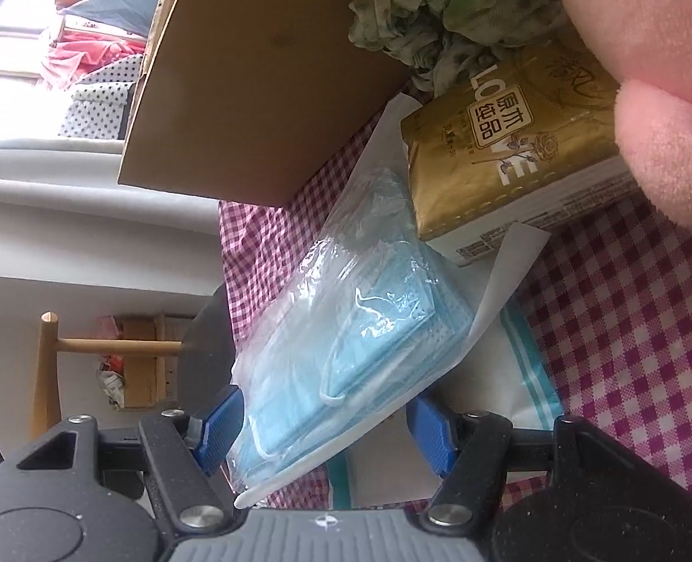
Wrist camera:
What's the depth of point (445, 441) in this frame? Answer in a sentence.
It's 9.1 centimetres away.
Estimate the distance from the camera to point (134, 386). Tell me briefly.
Roughly 120.3 centimetres from the viewpoint.
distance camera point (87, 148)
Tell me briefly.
Estimated at 102.3 centimetres.
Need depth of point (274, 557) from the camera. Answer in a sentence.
The depth is 4.8 centimetres.
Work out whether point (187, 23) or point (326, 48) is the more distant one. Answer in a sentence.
The more distant is point (326, 48).
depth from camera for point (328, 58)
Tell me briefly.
16.9 centimetres.
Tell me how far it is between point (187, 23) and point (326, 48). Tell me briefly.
Just about 6.0 centimetres.
